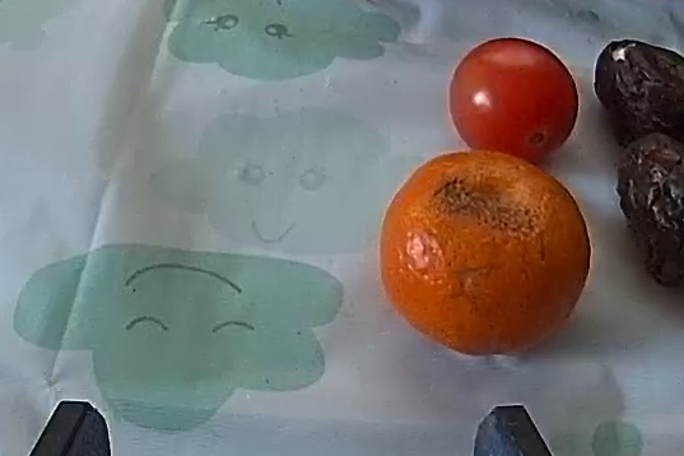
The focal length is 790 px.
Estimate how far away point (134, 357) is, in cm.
15.9
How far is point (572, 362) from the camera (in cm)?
15.5
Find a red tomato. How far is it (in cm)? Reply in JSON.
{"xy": [513, 96], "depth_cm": 17.2}
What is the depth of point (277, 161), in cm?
19.0
